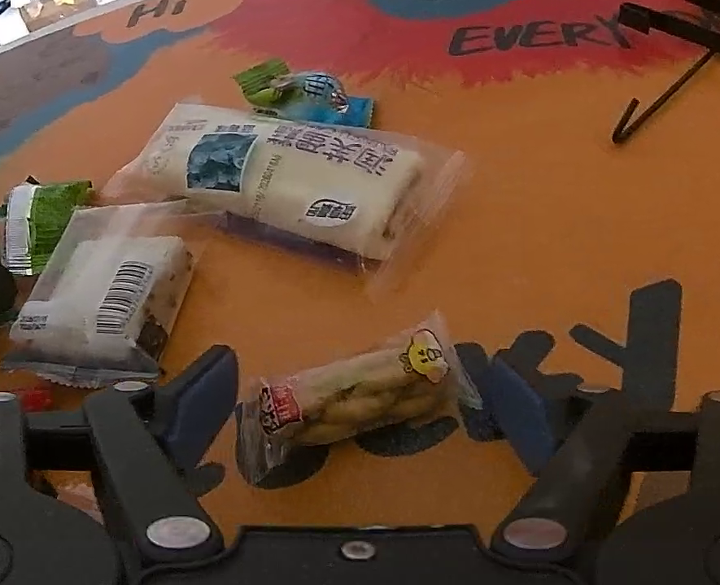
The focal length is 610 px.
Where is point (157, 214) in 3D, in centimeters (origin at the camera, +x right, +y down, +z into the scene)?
(-7.6, -2.8, 21.8)

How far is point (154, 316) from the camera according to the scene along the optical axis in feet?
0.642

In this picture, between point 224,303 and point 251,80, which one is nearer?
point 224,303

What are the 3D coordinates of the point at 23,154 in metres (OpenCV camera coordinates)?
(-0.204, -0.077, 0.320)

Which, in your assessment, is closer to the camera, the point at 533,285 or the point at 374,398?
the point at 374,398

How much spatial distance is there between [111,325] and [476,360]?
11.3 centimetres

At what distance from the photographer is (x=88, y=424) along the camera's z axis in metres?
0.085

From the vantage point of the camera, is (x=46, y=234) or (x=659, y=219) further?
(x=46, y=234)

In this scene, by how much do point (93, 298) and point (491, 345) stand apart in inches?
5.05

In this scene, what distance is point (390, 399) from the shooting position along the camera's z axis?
14.4cm

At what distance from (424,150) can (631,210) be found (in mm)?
78

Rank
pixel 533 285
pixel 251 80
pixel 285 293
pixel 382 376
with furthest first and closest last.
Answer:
pixel 251 80 > pixel 285 293 > pixel 533 285 > pixel 382 376

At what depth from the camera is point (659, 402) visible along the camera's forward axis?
0.156 m

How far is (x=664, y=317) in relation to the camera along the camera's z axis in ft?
0.563

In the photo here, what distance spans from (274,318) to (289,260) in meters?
0.026

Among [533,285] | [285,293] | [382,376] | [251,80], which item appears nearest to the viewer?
[382,376]

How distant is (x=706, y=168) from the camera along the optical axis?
20.3 cm

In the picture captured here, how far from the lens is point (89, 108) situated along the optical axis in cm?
33.5

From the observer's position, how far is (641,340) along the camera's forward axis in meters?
0.169

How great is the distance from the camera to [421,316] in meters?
0.194

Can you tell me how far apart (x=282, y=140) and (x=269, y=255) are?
43 millimetres

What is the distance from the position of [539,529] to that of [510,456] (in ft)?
0.335

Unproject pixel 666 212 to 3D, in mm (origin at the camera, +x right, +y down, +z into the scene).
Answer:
(109, -26, 195)
